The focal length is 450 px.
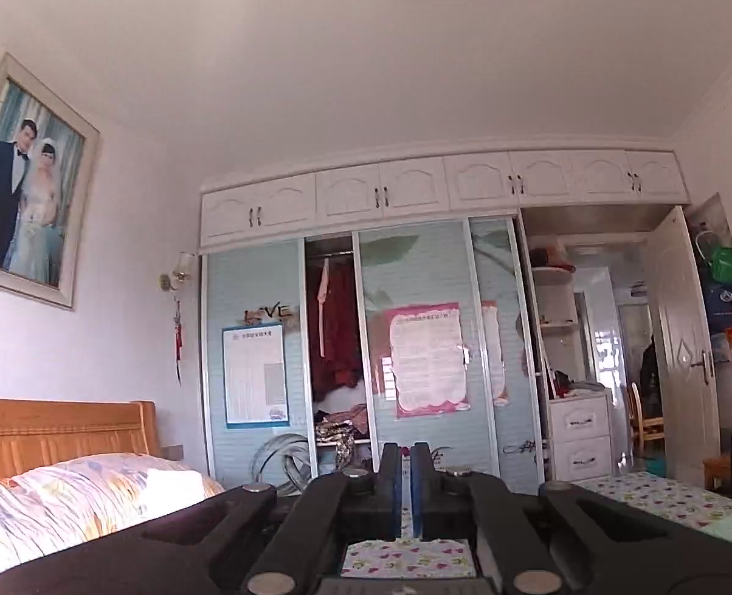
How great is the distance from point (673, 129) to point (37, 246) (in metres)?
3.576

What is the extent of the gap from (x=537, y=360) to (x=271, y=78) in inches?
81.84

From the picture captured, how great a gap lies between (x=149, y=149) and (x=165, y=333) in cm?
105.0

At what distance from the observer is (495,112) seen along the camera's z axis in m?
2.412

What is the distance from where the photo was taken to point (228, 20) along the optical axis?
5.225 feet

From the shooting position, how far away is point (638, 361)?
4.235m

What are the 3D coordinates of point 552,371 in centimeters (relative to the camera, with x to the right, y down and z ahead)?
(108.7, 41.7, 245.7)

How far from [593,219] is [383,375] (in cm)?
172.5

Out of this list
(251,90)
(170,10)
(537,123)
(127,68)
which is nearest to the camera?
(170,10)

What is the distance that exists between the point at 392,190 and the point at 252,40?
4.228 feet

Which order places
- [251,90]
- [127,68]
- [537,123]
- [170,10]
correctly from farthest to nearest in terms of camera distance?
[537,123], [251,90], [127,68], [170,10]

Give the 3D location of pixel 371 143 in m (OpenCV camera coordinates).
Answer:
(0.025, -0.965, 2.729)

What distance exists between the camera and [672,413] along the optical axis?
2596mm

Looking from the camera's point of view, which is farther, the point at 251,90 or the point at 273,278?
the point at 273,278

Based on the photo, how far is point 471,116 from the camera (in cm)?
246.1

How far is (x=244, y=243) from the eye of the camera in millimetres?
2804

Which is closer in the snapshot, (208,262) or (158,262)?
(158,262)

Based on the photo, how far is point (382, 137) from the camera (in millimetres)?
2663

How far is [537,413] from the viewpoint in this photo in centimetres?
235.4

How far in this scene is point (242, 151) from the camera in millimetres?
2661

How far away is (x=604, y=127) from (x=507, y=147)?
2.189 ft

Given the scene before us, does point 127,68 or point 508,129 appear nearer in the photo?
point 127,68

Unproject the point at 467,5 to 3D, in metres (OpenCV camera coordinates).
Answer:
(0.400, -1.263, 1.607)
